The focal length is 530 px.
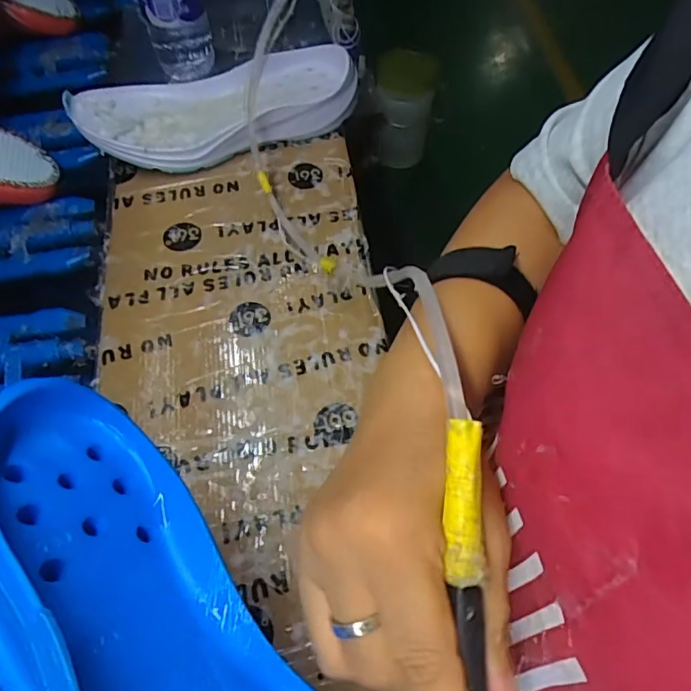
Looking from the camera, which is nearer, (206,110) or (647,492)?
(647,492)

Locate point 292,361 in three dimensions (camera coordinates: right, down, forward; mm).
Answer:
(-43, 13, 422)

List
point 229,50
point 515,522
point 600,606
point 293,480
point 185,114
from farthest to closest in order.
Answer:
point 229,50
point 185,114
point 293,480
point 515,522
point 600,606

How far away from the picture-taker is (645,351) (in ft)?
0.510

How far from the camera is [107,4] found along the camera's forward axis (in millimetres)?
685

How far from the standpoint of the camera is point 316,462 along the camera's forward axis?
1.264 ft

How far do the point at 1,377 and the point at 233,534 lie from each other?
10.50 inches

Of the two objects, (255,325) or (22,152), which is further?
(22,152)

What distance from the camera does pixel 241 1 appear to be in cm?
57.2

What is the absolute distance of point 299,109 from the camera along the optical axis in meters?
0.512

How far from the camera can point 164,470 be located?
0.794 feet

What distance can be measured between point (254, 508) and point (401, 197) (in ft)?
2.791

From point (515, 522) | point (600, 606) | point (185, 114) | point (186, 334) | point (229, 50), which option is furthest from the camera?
point (229, 50)

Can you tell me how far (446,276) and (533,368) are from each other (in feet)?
0.290

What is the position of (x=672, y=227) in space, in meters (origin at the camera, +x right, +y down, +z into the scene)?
(0.102, -0.037, 0.164)

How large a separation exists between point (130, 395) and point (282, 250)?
0.177 m

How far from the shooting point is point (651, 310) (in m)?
0.156

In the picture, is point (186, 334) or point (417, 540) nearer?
point (417, 540)

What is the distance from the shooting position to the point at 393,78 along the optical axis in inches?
26.41

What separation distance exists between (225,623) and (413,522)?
105 millimetres

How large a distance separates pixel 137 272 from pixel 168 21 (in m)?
0.267

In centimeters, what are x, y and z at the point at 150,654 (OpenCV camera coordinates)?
(-7.3, 11.5, 19.6)

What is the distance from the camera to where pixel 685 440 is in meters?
0.143
